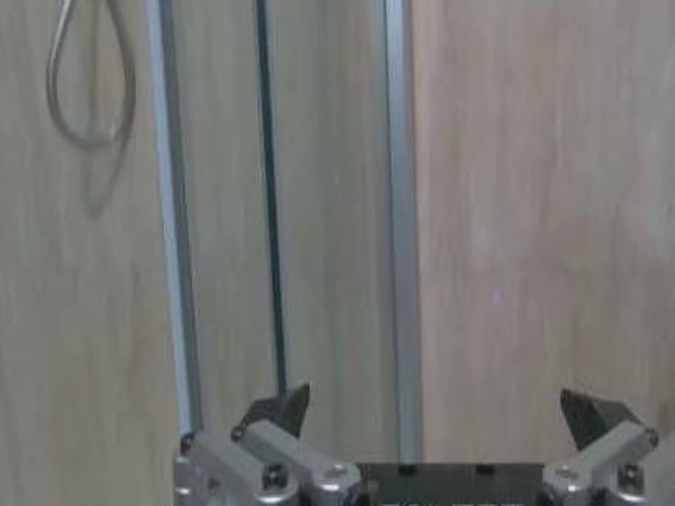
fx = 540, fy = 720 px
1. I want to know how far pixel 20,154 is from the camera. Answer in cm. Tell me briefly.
It's about 95.5 cm away.
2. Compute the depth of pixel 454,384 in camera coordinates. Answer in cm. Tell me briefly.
Pixel 454,384 sits about 79.0 cm away.
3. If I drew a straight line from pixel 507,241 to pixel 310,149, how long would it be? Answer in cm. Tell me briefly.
The distance is about 30.2 cm.
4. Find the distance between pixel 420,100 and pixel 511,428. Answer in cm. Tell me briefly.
I'd say 39.0 cm.
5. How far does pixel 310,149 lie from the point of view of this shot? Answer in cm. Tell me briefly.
78.4 cm from the camera.
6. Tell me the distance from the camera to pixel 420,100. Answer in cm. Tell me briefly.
About 78.3 cm from the camera.
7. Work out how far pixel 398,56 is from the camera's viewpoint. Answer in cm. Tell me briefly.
About 72.2 cm.
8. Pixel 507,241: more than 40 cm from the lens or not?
Yes
